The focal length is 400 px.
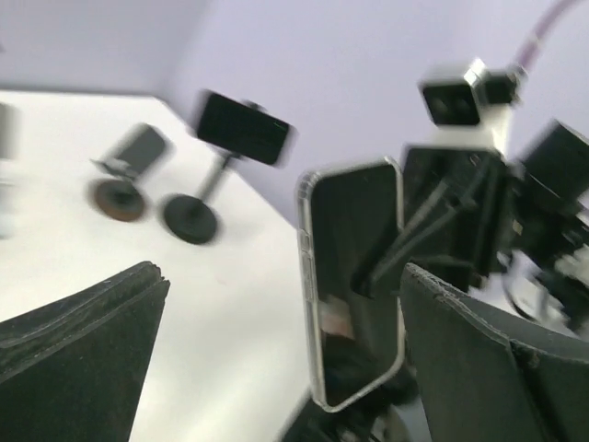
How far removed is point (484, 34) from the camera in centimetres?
69.7

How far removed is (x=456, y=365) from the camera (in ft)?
0.31

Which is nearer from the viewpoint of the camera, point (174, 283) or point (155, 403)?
point (155, 403)

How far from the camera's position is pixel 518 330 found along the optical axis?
0.08 metres

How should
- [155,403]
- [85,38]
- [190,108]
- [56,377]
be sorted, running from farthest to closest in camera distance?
[190,108] > [85,38] > [155,403] > [56,377]

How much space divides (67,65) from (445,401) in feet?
2.82

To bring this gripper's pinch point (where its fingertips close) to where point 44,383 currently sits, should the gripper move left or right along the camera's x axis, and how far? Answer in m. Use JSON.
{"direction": "left", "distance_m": 0.045}

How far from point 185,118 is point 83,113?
29.4cm

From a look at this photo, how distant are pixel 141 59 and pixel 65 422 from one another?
923mm

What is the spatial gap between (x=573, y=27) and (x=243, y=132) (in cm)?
56.4

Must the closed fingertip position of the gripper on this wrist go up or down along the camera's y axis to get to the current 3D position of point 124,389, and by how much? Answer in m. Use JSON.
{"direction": "down", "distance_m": 0.031}

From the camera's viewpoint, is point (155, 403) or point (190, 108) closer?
point (155, 403)

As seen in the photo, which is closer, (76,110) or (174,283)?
(174,283)

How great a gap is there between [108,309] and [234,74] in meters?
0.90

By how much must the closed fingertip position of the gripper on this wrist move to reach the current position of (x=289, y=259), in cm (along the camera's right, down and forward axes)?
(-0.5, 5.8, 65.0)

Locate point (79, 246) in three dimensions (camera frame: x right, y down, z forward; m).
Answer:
(-0.286, 0.034, 0.527)

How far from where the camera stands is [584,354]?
65mm

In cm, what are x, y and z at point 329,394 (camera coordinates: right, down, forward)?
(2.1, 10.4, 23.8)

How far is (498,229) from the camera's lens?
266mm

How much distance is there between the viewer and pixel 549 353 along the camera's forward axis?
66mm

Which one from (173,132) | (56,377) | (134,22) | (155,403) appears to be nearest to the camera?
(56,377)

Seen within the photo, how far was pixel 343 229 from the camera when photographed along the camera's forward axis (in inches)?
8.75

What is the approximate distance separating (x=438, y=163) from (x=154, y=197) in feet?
1.75

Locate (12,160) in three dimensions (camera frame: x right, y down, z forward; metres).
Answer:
(-0.404, -0.086, 0.564)

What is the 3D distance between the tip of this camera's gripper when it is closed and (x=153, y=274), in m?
0.04

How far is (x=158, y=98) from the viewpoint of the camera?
100.6 centimetres

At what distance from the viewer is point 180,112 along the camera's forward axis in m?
1.01
